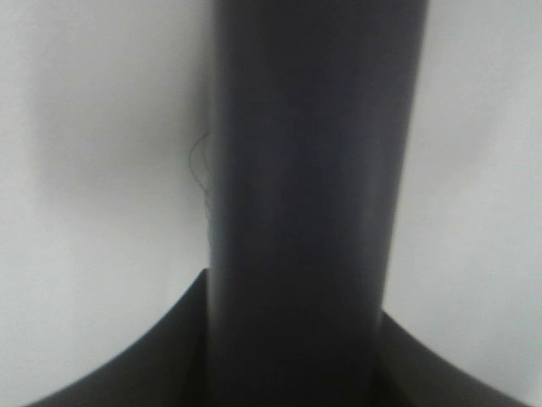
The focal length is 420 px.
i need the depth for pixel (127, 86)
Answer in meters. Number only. 0.136
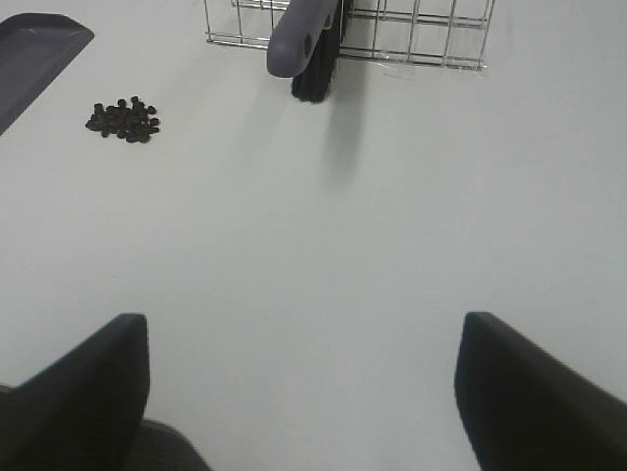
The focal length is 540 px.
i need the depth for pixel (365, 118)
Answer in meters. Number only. 0.518
